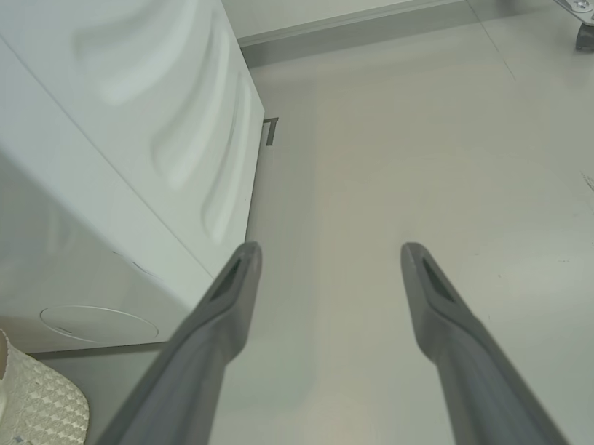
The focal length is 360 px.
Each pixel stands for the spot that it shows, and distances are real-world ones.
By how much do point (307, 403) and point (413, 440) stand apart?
0.350ft

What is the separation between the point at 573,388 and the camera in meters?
0.286

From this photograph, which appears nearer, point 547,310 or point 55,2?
point 55,2

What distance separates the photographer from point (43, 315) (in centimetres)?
34.9

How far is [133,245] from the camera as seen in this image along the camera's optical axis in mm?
276

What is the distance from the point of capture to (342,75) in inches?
31.43

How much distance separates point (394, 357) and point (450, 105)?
46.5 cm

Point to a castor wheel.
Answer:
(589,32)

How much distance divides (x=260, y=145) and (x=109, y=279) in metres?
0.456

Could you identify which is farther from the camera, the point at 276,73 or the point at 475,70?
the point at 276,73

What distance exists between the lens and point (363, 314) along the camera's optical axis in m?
0.397

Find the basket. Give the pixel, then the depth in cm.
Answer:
(41, 395), 33.2 cm

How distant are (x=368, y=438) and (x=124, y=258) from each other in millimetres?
262

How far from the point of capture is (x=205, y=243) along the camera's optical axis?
1.279ft

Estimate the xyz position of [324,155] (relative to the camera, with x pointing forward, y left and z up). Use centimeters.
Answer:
(62.3, -4.6, 11.6)

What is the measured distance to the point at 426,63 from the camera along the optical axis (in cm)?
73.4

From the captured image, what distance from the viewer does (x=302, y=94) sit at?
79.2cm

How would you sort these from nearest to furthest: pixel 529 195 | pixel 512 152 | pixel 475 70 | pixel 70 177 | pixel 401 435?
pixel 70 177 < pixel 401 435 < pixel 529 195 < pixel 512 152 < pixel 475 70

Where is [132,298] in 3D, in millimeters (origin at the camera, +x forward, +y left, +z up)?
(321, 149, -69)
